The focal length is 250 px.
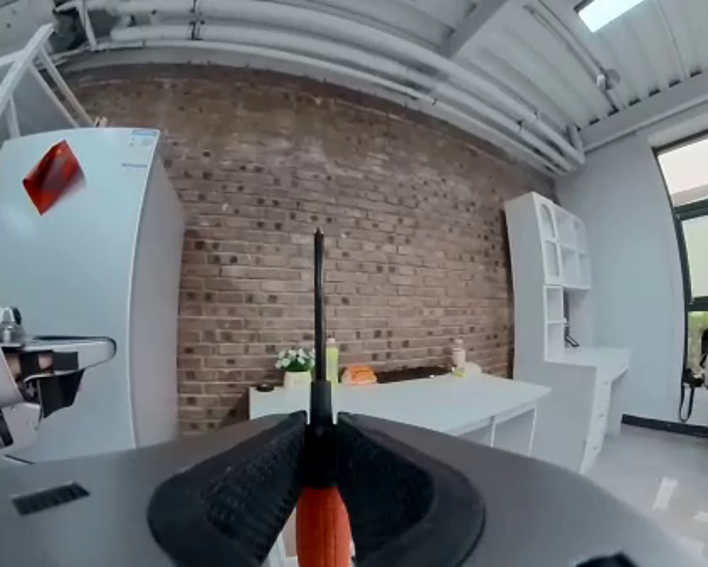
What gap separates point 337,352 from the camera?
1.13 m

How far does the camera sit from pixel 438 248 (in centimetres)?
155.3

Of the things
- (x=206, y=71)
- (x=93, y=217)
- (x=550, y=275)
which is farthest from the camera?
(x=550, y=275)

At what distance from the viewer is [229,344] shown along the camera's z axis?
40.08 inches

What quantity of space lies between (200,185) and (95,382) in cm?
98.2

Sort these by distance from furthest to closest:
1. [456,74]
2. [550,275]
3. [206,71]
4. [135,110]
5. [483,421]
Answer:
[550,275] > [456,74] > [206,71] > [135,110] > [483,421]

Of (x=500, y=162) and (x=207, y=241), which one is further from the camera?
(x=500, y=162)

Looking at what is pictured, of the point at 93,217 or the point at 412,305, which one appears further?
the point at 412,305

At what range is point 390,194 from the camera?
4.778 feet

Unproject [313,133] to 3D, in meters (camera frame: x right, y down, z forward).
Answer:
(-0.210, -0.845, 1.305)

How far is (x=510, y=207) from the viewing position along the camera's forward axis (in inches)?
69.39

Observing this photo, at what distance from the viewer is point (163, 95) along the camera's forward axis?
3.216 feet

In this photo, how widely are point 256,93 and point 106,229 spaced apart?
1257 millimetres

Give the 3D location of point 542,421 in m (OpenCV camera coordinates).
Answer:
(1.269, 0.884, 1.372)

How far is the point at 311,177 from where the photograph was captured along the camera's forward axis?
1.27 metres

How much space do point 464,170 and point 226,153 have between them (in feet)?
5.30

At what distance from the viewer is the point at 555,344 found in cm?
153.4

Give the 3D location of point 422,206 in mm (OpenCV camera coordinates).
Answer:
(433, -480, 1545)

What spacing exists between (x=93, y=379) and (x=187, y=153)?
1114 millimetres

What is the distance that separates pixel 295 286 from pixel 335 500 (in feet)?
3.65

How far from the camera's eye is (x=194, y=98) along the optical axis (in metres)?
1.05

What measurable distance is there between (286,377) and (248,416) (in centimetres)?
27.4
